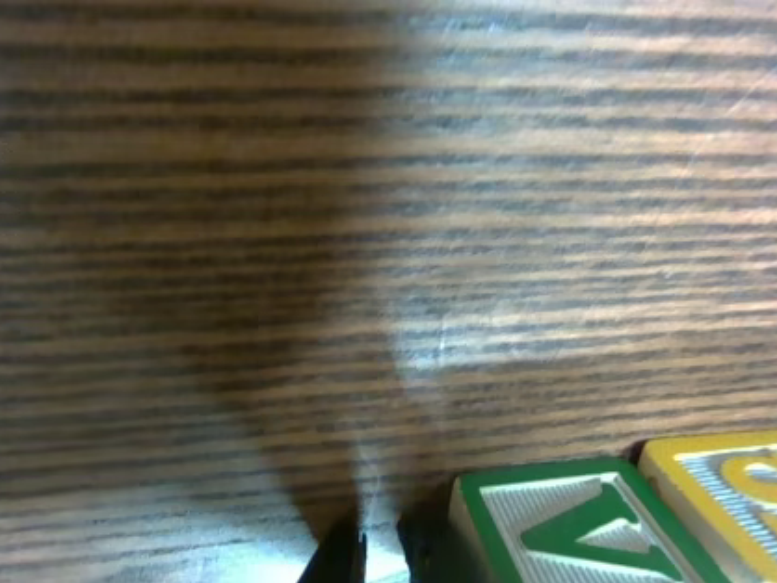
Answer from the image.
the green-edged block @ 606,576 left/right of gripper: Right.
